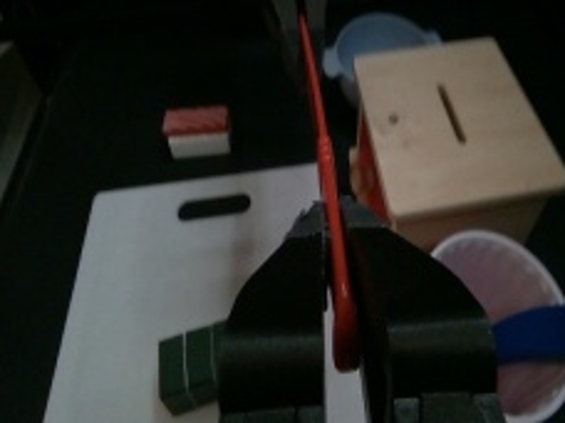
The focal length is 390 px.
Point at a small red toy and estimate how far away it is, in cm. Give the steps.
Position in the image: (192, 119)
Endpoints: (165, 135), (229, 129)
Size in the image = sqrt((229 - 165)^2 + (135 - 129)^2) = 64 px
Real size ≈ 6.9 cm
Depth = focal length * real size / size in the image = 390 * 6.9 / 64 = 42.0 cm
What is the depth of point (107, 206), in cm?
39.7
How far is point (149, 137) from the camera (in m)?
0.448
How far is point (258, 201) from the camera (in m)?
0.401
